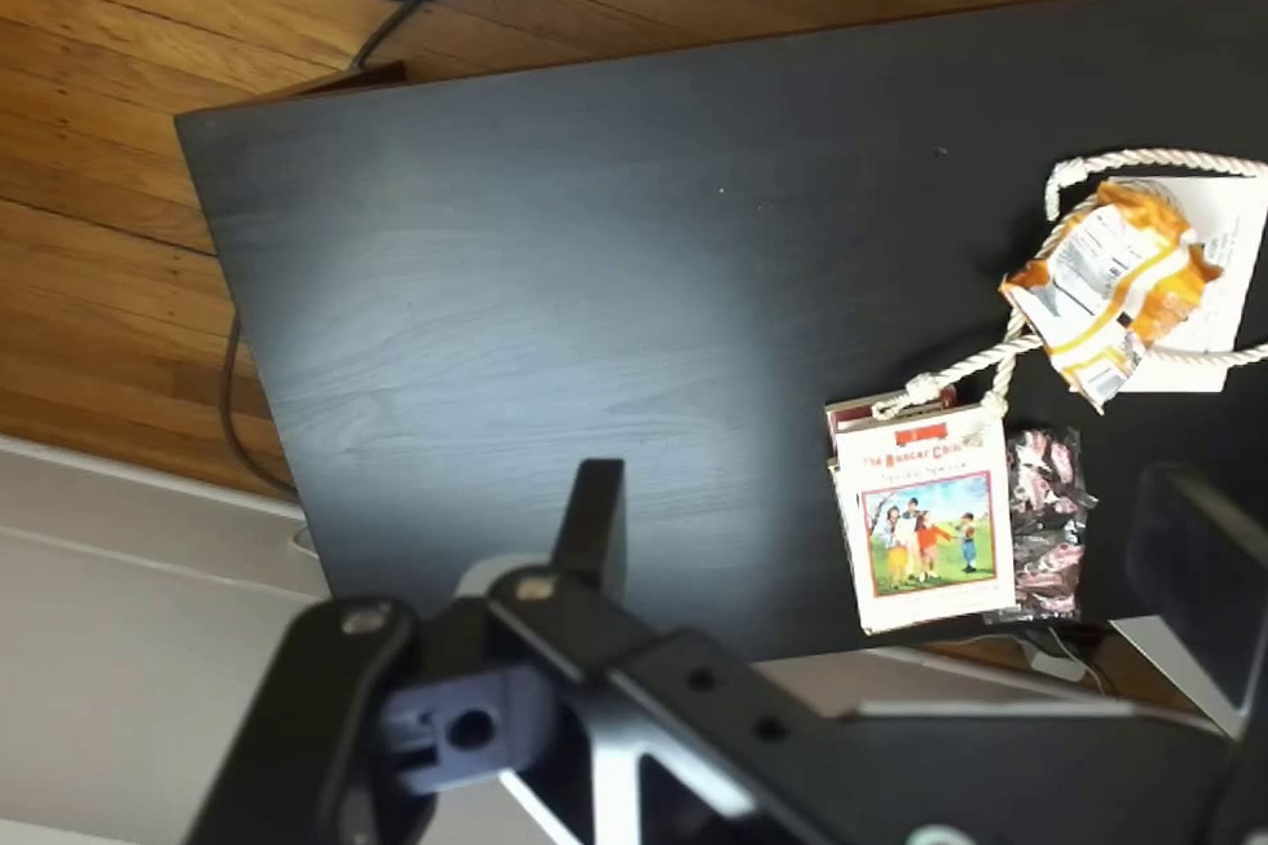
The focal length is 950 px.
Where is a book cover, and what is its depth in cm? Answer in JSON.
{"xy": [924, 465], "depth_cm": 76.6}
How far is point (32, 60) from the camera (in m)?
1.17
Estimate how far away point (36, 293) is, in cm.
129.6
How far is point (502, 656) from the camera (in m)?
0.11
